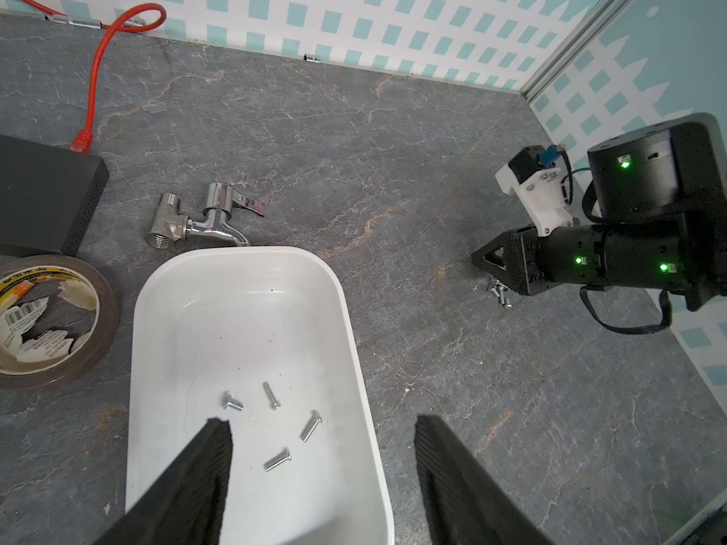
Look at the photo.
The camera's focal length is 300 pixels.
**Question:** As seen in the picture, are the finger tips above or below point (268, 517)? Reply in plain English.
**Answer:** The finger tips appear above point (268, 517) in the picture.

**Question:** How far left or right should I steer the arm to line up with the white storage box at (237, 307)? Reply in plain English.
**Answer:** That's 3.1 inches left.

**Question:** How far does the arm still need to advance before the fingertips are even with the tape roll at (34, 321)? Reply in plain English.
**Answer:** The tape roll at (34, 321) is 5.2 inches ahead.

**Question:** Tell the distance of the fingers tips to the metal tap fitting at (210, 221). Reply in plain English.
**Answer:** Something like 10.1 inches.

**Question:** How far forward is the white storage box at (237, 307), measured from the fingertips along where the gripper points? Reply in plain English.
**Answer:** 7.4 inches in the pointing direction.

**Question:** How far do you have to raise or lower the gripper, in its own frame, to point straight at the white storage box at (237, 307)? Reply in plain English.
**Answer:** You'd move 3.2 inches down.

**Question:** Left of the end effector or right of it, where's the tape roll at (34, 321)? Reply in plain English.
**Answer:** Left!

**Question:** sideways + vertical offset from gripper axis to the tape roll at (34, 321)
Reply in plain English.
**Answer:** Shift 8.8 inches left and 2.2 inches down.

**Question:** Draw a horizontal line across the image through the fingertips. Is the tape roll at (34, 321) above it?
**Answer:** Yes.

